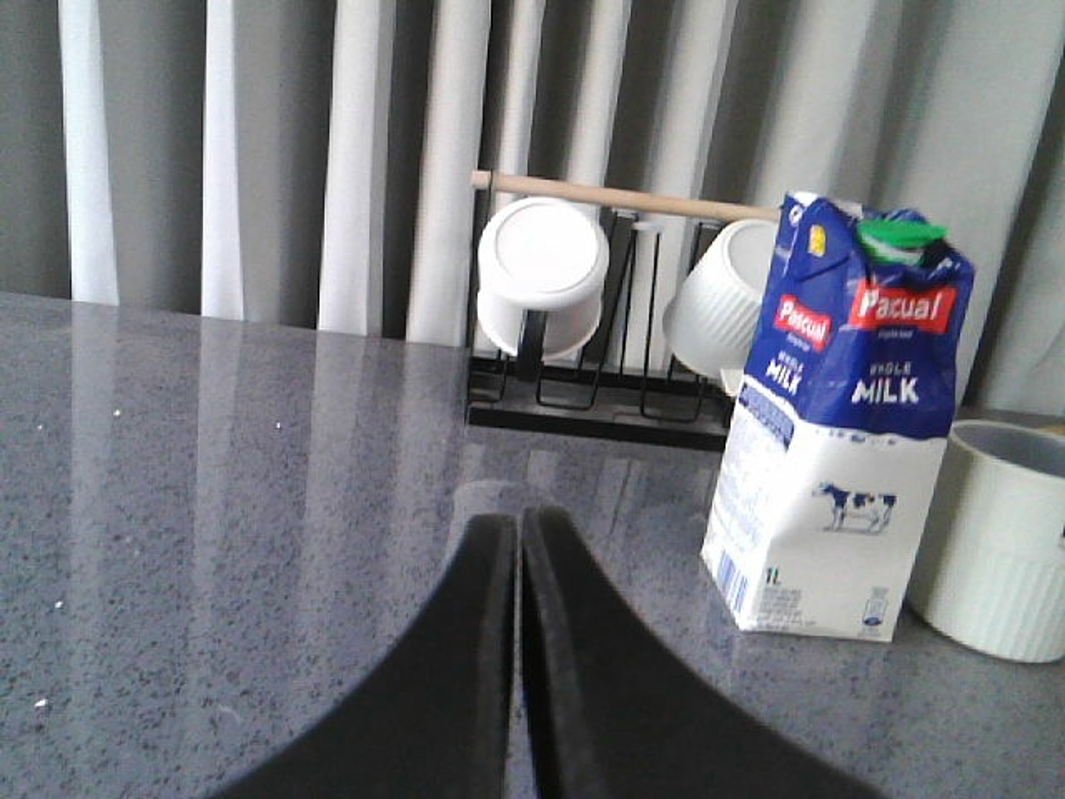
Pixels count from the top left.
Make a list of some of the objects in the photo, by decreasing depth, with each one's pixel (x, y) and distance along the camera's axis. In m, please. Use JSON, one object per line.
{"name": "white curtain", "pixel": [292, 162], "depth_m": 0.746}
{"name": "black dish rack", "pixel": [591, 395], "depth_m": 0.680}
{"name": "white mug", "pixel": [709, 323], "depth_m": 0.564}
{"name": "white mug", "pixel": [543, 262], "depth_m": 0.532}
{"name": "white mug", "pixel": [989, 573], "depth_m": 0.378}
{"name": "blue white milk carton", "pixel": [844, 411], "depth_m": 0.338}

